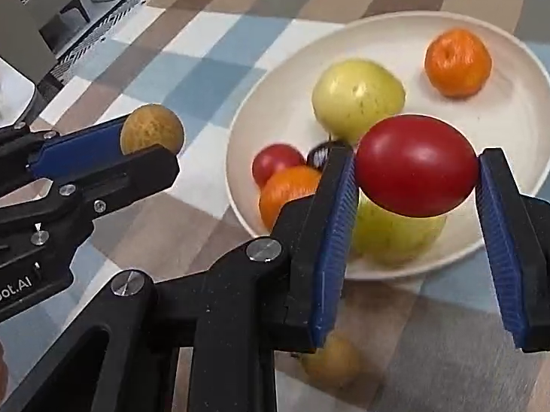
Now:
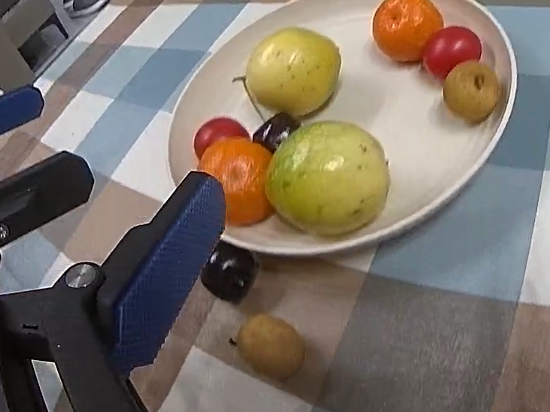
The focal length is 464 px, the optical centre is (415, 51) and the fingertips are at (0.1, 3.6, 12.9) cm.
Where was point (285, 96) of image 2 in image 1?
[351, 126]
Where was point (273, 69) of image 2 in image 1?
[340, 99]
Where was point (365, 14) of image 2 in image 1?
[415, 45]
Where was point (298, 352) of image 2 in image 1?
[354, 364]
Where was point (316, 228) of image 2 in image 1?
[377, 255]
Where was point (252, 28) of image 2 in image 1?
[306, 50]
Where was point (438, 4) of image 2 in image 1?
[486, 43]
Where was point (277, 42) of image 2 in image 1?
[343, 73]
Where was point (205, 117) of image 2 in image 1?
[265, 140]
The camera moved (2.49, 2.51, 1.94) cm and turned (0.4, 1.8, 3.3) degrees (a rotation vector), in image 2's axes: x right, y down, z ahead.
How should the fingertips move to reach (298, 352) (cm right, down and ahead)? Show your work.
Match in image 1: (354, 364)
Lens distortion: too large to triangulate
Depth by eye ≈ 16.4 cm
Right of the camera ≈ -5.1 cm
Down from the camera ≈ 13.0 cm
Offset = (right, down, depth) - fingertips = (-5.1, 13.0, 16.4) - (0.1, 3.6, 12.9) = (-5.2, 9.4, 3.5) cm
Between the fingers? no
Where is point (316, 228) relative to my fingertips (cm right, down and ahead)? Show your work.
Match in image 1: (377, 255)
Lens distortion: too large to triangulate
Depth by eye ≈ 19.4 cm
Right of the camera ≈ -4.5 cm
Down from the camera ≈ 8.0 cm
Offset = (right, down, depth) - fingertips = (-4.5, 8.0, 19.4) - (0.1, 3.6, 12.9) = (-4.6, 4.4, 6.5) cm
Between the fingers? no
